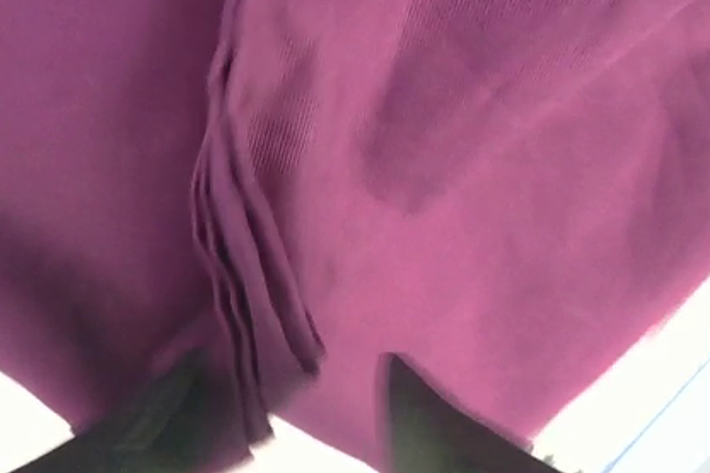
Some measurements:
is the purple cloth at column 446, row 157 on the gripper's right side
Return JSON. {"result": true}
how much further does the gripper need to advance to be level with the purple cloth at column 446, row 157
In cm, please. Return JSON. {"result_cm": 4.9}
